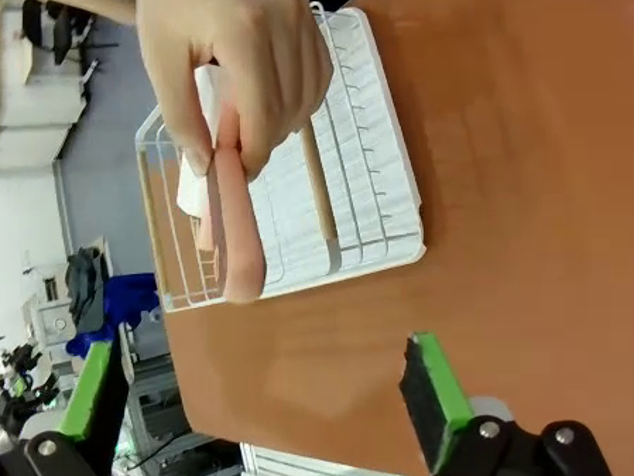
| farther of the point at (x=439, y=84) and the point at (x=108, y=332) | The point at (x=108, y=332) |
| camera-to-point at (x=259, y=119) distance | 27.4cm |
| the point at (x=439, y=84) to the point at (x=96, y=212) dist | 437.9cm |
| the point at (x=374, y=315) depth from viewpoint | 62.3cm |
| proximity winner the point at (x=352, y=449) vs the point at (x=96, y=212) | The point at (x=352, y=449) |
